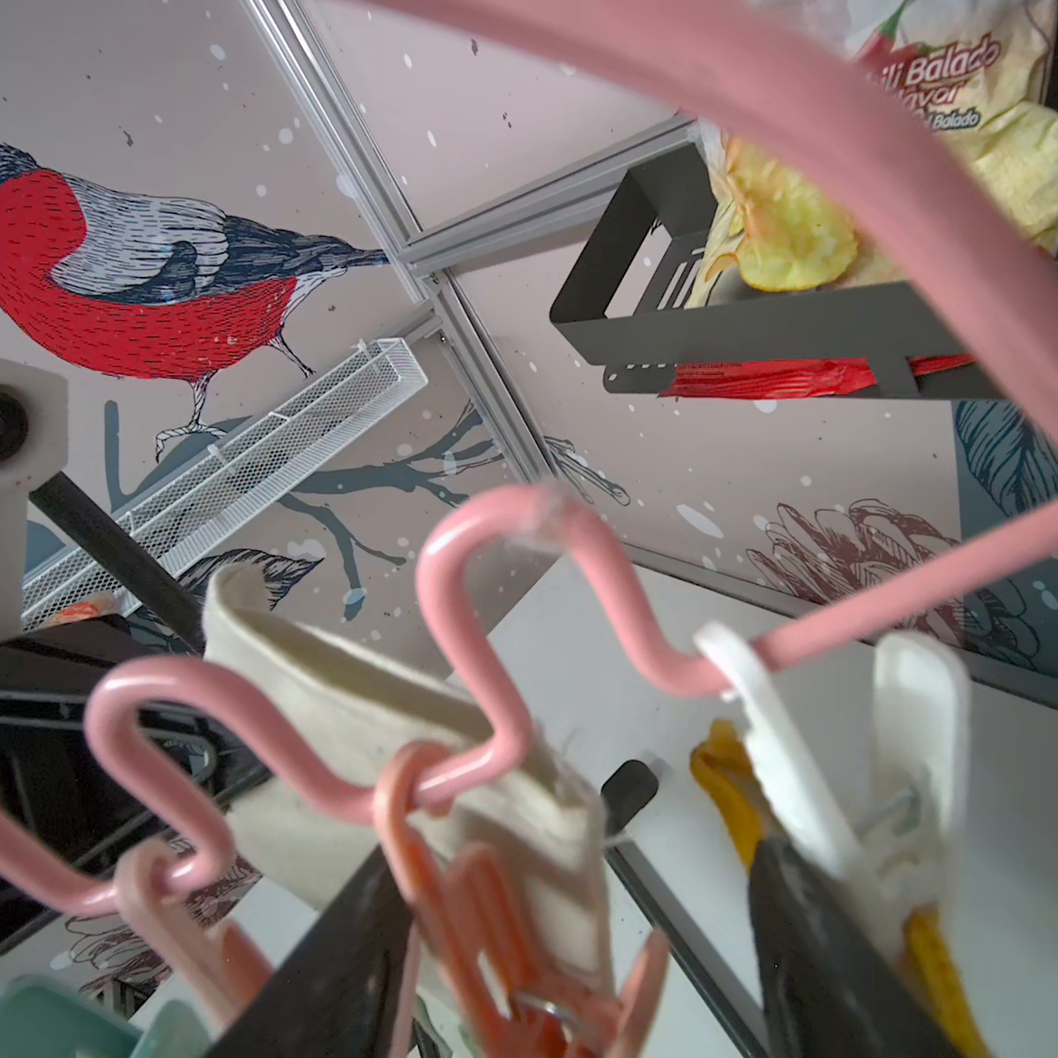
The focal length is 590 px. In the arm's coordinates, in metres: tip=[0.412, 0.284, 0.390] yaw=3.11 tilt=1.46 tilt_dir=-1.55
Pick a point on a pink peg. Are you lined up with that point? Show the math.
Pink peg: at (458, 897)
Going straight down, the gripper lands at: (579, 861)
Offset right in the image ≈ -0.016 m
Offset up in the image ≈ -0.007 m
Image right, in the arm's axes = (cos(yaw), sin(yaw)) = (cos(3.11), sin(3.11)) = (-1.000, 0.032)
Image up, in the arm's axes = (-sin(yaw), cos(yaw)) = (-0.032, -1.000)
Move = offset right · image right + offset up · image up = -0.016 · (-1.000, 0.032) + (-0.007) · (-0.032, -1.000) = (0.016, 0.006) m
Goal = tip + move = (0.412, 0.284) + (0.016, 0.006) = (0.428, 0.290) m
Distance to move = √(0.016² + 0.006²) = 0.017 m
Lined up (within 0.02 m)? 0.017 < 0.02, so yes
